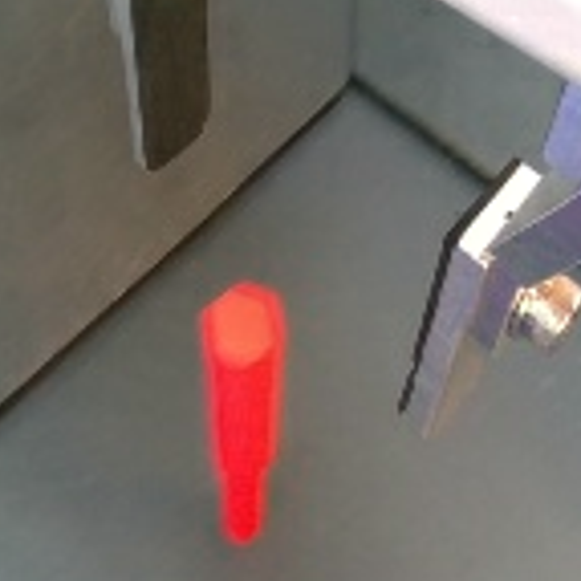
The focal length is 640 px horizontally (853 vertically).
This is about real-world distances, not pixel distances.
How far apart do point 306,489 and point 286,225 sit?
119 millimetres

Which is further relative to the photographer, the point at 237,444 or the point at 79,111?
the point at 79,111

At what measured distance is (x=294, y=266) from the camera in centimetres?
33.2

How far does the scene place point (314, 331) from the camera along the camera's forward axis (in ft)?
1.025

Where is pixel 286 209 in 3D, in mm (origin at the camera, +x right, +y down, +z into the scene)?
(-3, -32, 353)

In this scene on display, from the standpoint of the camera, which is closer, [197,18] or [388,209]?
[197,18]

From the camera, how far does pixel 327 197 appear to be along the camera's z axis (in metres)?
0.360

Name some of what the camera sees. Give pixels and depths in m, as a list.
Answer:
- peg [237,404]: 0.191 m

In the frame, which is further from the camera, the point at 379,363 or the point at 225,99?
the point at 225,99

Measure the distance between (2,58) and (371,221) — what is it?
19.1 cm

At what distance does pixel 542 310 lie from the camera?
0.121m

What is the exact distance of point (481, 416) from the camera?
0.964 feet

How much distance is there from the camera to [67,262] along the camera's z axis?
0.291 meters

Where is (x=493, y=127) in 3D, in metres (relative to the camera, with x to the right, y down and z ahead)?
(0.111, -0.066, 0.366)

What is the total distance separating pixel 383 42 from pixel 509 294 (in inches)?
11.99

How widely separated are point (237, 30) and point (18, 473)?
0.669 ft

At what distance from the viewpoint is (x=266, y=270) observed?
1.084 ft

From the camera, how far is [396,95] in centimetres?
39.4
